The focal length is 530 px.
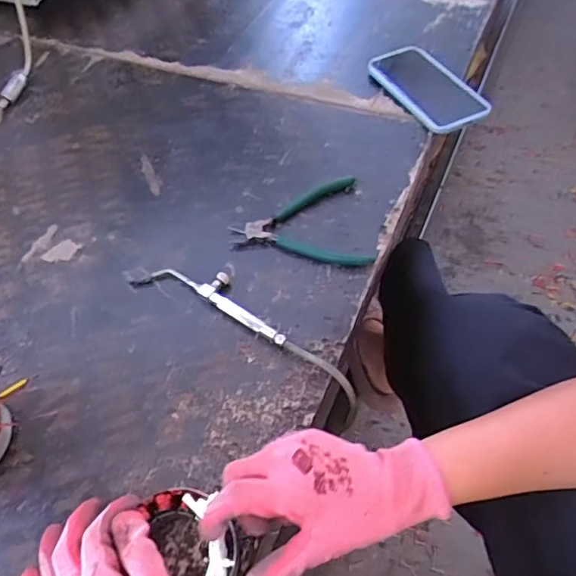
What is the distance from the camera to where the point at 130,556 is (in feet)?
1.102

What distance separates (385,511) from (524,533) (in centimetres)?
24.7

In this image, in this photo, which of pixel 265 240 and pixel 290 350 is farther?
pixel 265 240

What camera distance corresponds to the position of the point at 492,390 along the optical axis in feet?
1.439

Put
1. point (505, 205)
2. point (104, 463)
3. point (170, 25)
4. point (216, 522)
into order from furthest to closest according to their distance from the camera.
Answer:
1. point (505, 205)
2. point (170, 25)
3. point (104, 463)
4. point (216, 522)

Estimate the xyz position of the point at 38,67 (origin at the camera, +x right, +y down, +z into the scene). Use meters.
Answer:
(-0.377, -0.333, 0.795)

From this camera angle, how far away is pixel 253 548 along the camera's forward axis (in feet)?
1.268

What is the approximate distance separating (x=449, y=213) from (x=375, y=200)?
0.755 metres

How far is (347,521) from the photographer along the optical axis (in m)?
0.328

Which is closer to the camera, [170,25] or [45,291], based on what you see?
[45,291]

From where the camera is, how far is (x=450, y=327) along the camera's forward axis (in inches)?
18.58

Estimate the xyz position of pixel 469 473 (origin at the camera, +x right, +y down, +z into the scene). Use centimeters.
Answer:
(12.3, 12.6, 36.0)

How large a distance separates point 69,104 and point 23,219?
0.706 feet

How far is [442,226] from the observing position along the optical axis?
1254 millimetres

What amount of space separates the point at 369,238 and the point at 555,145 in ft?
3.486

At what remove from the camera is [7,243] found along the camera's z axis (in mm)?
584

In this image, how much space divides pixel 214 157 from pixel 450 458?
17.64 inches

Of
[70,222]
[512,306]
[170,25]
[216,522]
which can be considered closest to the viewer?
[216,522]

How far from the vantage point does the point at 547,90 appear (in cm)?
147.0

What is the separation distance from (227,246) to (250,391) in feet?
0.568

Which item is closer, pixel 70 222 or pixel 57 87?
pixel 70 222

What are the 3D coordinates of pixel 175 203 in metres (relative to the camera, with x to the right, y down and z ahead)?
(-0.130, -0.096, 0.604)

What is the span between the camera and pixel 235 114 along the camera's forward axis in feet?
2.276
